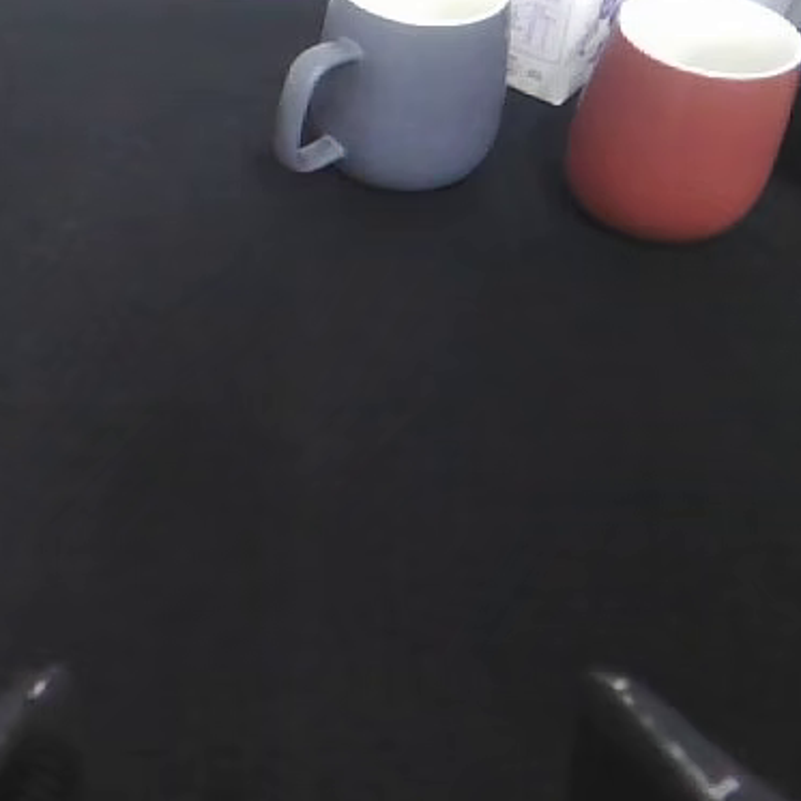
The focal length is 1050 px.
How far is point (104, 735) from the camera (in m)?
0.296
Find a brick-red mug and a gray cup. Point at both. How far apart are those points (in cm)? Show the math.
Brick-red mug: pixel (686, 104), depth ≈ 42.6 cm
Gray cup: pixel (404, 82), depth ≈ 44.3 cm
Gap across the image ≈ 11.2 cm
Depth gap = 44.3 - 42.6 = 1.7 cm
Straight-line distance = √(gap across the image² + depth gap²) = √(11.2² + 1.7²) = 11.3 cm
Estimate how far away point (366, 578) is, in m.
0.337
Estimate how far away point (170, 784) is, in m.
0.288
